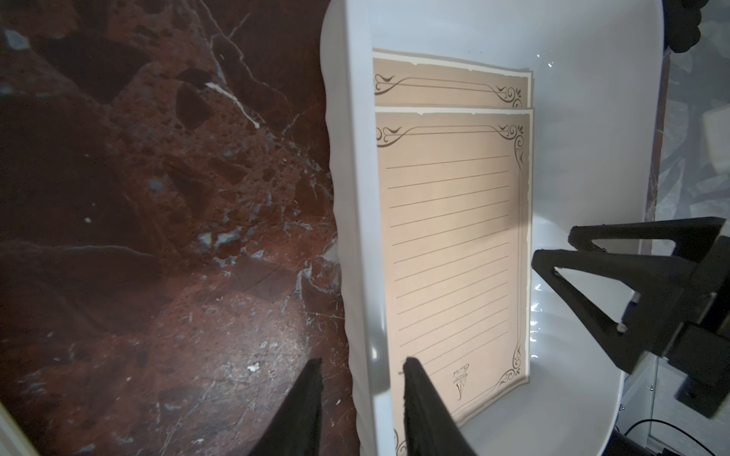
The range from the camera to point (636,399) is 19.6 inches.
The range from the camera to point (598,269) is 6.2 inches.
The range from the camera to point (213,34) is 4.6 inches.
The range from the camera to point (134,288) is 4.5 inches.
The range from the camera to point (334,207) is 6.0 inches.
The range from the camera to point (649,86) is 7.2 inches.
